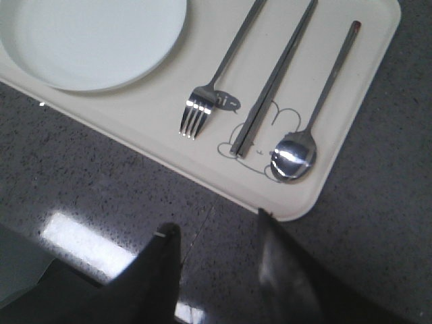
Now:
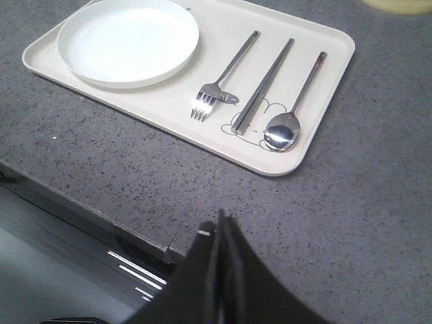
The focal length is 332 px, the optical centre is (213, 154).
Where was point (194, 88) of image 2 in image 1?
[183, 86]
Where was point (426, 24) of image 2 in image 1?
out of view
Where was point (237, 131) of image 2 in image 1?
[237, 154]
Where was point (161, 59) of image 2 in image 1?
[140, 41]
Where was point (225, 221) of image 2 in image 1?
on the gripper
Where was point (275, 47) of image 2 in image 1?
[290, 14]
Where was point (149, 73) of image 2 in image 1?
[125, 65]
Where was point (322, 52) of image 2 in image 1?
[354, 23]
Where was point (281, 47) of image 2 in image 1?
[298, 14]
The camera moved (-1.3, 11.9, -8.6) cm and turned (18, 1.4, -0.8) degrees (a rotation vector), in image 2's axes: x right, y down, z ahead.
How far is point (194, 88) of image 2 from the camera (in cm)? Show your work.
Match in image 1: (183, 86)
Lens distortion: small
With the camera's turn undone = (183, 86) rotated by (-18, -1.4, 0.8) degrees = (175, 191)
Disparity in y = 191 − 88 = 103 px
Pixels from centre = 191 − 154 = 37 px
Depth = (focal length × move down − pixels from centre × move ahead) / disparity = (332 × 11.9 − 37 × (-8.6)) / 103 = (3950.8 − (-318.2)) / 103 = 4269 / 103 = 41.4 cm
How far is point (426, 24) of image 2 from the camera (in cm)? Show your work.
Match in image 1: out of view, so can't triangulate
Estimated depth ≈ 50.1 cm
